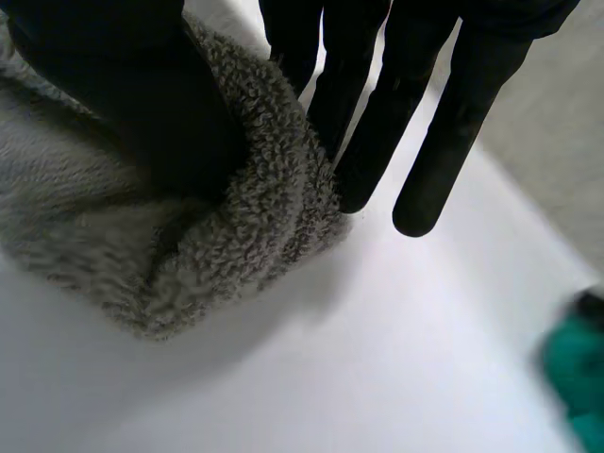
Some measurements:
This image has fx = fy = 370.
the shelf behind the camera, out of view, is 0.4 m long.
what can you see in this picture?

a grey fuzzy towel, black gripper fingers, a white surface, a blurry teal and black thing, and a greyish area past the surface's edge.

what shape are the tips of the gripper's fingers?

rounded

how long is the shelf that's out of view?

0.4 m

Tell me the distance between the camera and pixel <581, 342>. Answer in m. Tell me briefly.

It's about 0.245 m away.

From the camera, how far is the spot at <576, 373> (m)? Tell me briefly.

0.238 m or so.

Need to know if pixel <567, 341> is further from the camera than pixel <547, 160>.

no

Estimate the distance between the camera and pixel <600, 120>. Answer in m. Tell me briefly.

Maybe 0.490 m.

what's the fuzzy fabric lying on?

it's on a smooth white surface.

